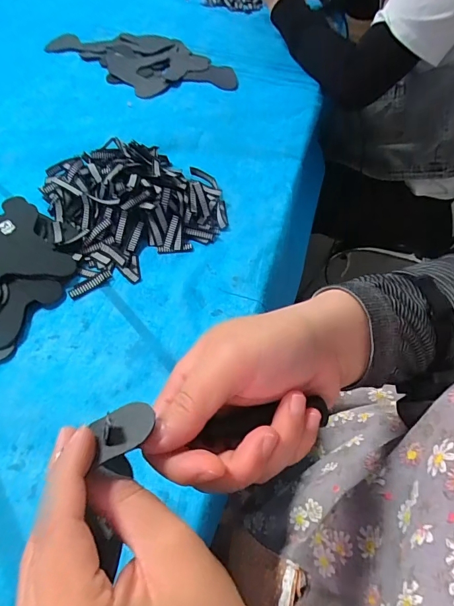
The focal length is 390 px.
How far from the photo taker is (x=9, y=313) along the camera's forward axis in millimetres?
336

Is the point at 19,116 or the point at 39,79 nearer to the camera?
the point at 19,116

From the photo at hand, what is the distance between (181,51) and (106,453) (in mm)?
693

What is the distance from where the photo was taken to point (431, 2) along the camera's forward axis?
570 mm

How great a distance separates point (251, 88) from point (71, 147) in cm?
30.6

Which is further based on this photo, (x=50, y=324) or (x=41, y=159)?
(x=41, y=159)

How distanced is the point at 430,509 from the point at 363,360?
0.082 meters

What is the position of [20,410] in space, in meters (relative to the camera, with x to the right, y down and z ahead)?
(-0.151, 0.078, 0.288)

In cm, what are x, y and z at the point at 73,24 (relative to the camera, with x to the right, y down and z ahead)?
(-27.6, -50.1, 70.4)

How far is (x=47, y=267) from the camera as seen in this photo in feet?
1.167

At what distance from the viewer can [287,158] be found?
50.9 centimetres

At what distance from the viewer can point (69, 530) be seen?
14.2 cm

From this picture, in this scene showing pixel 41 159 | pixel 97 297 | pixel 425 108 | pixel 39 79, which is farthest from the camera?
pixel 425 108

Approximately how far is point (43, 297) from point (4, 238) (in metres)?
0.072

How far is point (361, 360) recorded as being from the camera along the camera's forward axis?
23.8cm

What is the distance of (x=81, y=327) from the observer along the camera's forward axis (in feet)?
1.109

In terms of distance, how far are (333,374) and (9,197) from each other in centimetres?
39.5

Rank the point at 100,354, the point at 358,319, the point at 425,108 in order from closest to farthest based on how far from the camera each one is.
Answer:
1. the point at 358,319
2. the point at 100,354
3. the point at 425,108

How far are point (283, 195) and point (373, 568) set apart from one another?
1.211 ft

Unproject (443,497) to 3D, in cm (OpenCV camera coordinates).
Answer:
(10.6, 9.6, 19.3)

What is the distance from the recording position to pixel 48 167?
0.458 meters

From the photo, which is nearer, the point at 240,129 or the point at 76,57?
the point at 240,129

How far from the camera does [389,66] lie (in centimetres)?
62.2
